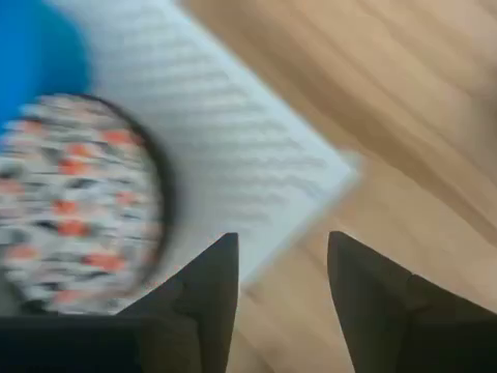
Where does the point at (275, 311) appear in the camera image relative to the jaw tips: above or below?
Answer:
The point at (275, 311) appears below the jaw tips in the camera image.
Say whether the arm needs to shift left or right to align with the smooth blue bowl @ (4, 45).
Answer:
Compared with the jaws, the smooth blue bowl @ (4, 45) is off to the left.
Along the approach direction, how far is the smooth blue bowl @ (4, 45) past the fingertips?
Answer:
The fingertips would draw level with the smooth blue bowl @ (4, 45) after a forward move of 173 mm.
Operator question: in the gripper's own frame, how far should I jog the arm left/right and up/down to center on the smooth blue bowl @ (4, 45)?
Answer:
The alignment correction needed for the smooth blue bowl @ (4, 45) in gripper coordinates is 197 mm left and 69 mm up.
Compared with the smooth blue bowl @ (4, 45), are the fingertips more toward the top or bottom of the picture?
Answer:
The fingertips are nearer the bottom of the picture than the smooth blue bowl @ (4, 45).
